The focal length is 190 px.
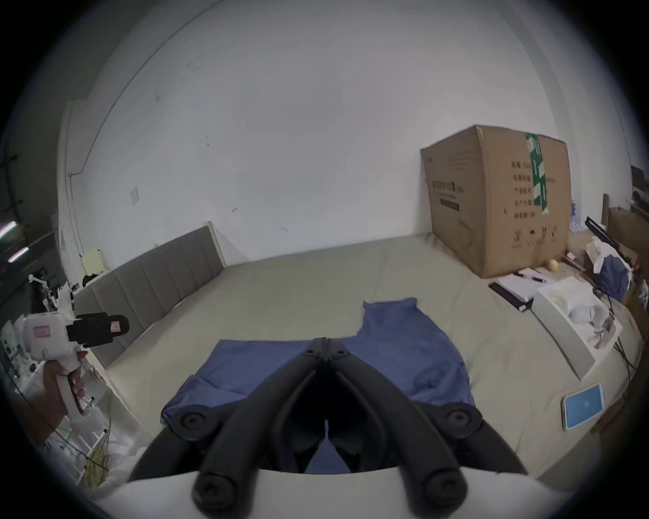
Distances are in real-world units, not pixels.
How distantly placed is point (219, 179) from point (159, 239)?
3.468 feet

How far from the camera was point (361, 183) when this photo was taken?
103.8cm

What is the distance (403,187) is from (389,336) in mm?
889

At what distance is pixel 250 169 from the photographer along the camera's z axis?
110.6 centimetres

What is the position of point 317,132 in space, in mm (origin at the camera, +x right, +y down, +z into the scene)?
(-40, -735, 958)

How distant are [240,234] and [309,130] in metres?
0.843

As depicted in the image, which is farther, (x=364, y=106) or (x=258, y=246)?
(x=258, y=246)

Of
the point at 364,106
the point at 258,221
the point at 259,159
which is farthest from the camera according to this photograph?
the point at 258,221

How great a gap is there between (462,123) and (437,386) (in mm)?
1316

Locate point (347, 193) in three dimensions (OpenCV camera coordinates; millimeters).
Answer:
(137, -390, 1073)

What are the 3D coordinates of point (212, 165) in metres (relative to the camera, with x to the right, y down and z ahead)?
(-0.807, -0.680, 1.129)

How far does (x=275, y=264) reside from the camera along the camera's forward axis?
3.738 ft

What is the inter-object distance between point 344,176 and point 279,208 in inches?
17.93

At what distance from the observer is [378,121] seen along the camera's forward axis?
874mm

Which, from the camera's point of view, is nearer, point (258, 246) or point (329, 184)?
point (329, 184)

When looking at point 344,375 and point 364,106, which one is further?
point 364,106

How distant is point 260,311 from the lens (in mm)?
666

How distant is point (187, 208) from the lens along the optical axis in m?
1.299

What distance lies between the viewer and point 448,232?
2.601ft

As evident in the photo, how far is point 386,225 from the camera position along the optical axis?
110.4 centimetres

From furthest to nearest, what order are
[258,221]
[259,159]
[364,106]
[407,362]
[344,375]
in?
[258,221] > [259,159] > [364,106] > [407,362] > [344,375]

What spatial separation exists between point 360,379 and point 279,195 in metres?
1.208

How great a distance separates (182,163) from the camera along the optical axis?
1.146 m
